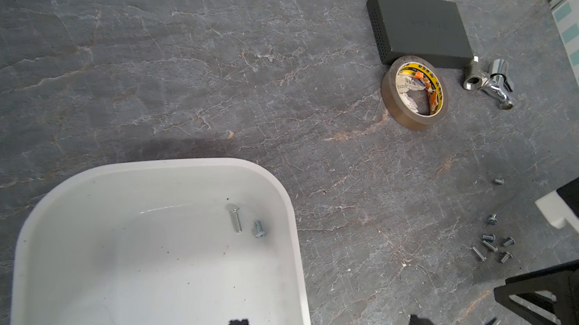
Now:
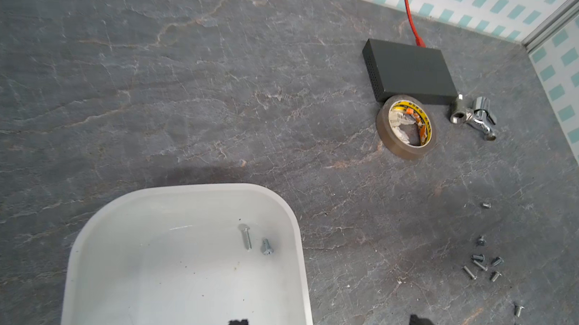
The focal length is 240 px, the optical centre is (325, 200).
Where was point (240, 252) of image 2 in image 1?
[229, 236]
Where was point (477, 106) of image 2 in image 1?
[494, 70]
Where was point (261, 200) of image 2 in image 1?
[250, 177]
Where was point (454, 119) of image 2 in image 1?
[467, 85]
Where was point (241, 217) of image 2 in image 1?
[229, 196]
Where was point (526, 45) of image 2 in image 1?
[549, 0]
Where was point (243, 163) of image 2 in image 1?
[230, 135]
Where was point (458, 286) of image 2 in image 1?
[466, 268]
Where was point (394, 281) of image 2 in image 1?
[398, 263]
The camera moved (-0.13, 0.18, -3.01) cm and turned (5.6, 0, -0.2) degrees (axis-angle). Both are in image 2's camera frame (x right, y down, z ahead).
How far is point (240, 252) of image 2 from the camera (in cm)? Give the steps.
In image 1: (229, 236)
Lens distortion: small
Without the rotation = (229, 236) rotated by (-5.6, 0, 0.2) degrees = (227, 260)
Disparity in x = 227 − 240 = -13 px
Pixels from centre = 227 − 325 = -98 px
Depth = (focal length × move right − pixels from centre × move ahead) / disparity = (240 × (-0.13) − (-98) × (-3.01)) / (-13) = (-31.2 − 294.98) / (-13) = -326.18 / (-13) = 25.1 cm
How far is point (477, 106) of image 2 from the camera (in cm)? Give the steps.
In image 1: (494, 70)
Lens distortion: small, but non-square pixels can throw off triangulation
Depth ≈ 44.6 cm
